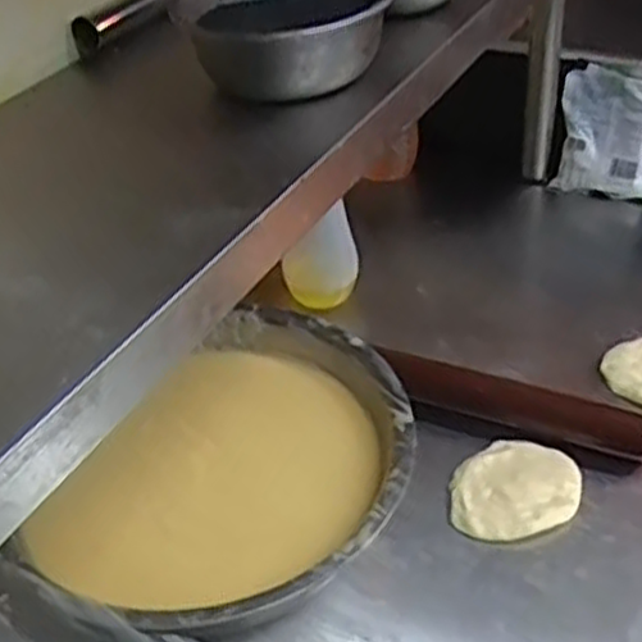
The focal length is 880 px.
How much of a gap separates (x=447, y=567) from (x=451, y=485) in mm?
74

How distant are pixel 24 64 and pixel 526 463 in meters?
0.539

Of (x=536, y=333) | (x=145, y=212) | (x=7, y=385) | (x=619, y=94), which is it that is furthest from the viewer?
(x=619, y=94)

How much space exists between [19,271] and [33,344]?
0.157ft

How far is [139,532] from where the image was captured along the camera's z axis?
64.8cm

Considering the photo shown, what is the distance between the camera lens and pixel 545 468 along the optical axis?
73.1 cm

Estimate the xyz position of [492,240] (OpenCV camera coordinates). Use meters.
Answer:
(0.231, -0.109, 1.201)

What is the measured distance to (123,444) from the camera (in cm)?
71.5

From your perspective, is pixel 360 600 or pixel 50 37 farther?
pixel 50 37

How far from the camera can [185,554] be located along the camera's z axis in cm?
63.1

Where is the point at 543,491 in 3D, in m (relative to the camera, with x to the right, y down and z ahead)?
(0.177, 0.135, 0.709)

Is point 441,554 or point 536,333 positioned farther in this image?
point 536,333

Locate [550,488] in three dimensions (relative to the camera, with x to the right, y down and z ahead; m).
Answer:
(0.182, 0.133, 0.710)

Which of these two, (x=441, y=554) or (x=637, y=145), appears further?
(x=637, y=145)

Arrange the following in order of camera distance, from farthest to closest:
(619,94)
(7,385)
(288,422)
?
1. (619,94)
2. (288,422)
3. (7,385)

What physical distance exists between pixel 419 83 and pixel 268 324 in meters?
0.461

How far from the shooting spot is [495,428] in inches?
30.12

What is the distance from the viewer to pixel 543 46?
1.032 meters

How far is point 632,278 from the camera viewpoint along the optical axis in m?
1.033

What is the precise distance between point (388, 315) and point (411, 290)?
4.4cm

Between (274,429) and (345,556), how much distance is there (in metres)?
0.167

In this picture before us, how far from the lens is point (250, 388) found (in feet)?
2.476

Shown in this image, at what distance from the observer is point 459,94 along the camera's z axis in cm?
110.2
